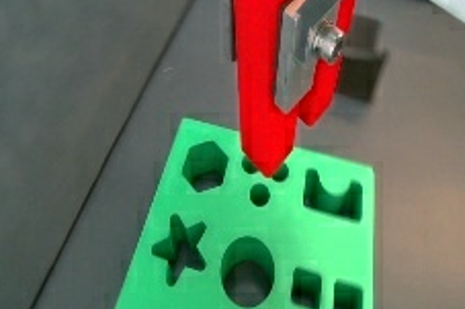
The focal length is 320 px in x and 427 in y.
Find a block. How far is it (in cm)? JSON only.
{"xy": [238, 273], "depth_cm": 35.4}
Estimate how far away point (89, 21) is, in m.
0.43
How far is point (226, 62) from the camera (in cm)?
51.3
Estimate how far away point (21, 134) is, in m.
0.35
